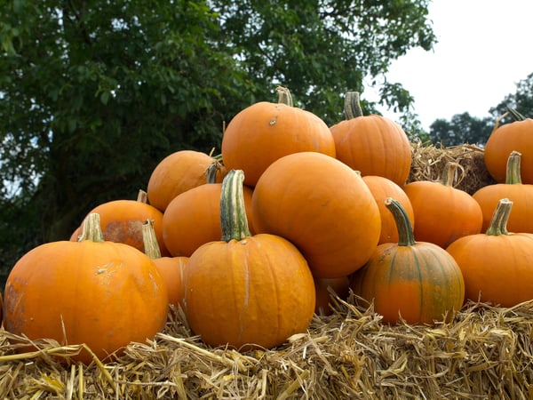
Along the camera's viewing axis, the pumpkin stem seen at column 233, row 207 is 1.47 meters out.
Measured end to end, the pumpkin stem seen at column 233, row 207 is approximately 0.14 meters.
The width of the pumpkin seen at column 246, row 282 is 0.24 meters.
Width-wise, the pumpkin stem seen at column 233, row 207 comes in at 0.05 meters.
